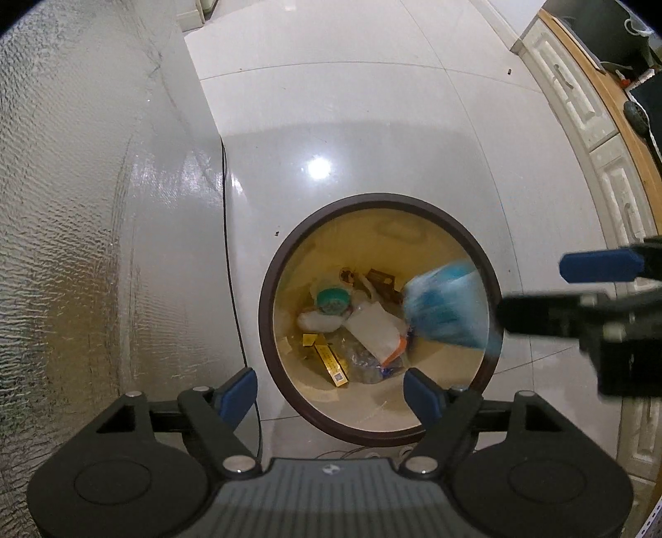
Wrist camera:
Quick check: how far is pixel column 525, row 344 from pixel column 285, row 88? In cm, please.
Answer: 78.2 cm
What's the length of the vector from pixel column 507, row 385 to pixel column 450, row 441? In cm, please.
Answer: 60.1 cm
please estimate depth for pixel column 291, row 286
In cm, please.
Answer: 37.5 cm
